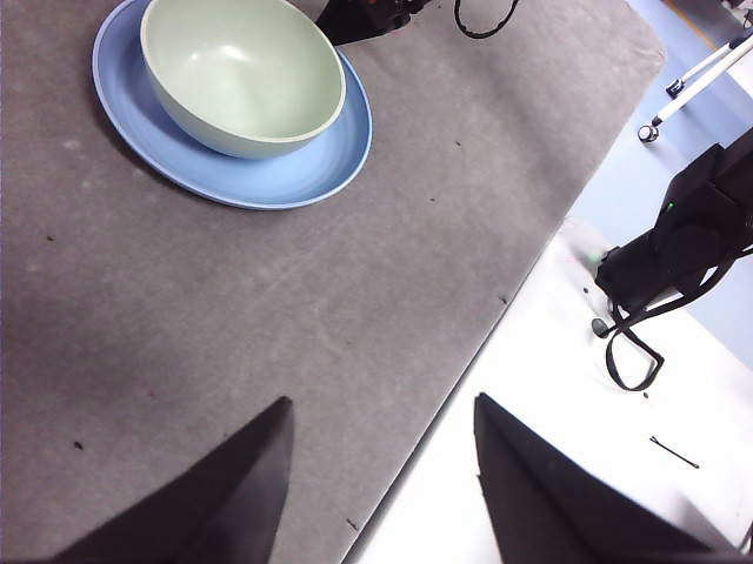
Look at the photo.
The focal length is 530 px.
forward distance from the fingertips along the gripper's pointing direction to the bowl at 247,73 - 35.5 cm.
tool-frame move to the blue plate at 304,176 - Left 6.3 cm, up 0.4 cm, forward 30.6 cm.
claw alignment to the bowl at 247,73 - Left 11.1 cm, up 7.8 cm.
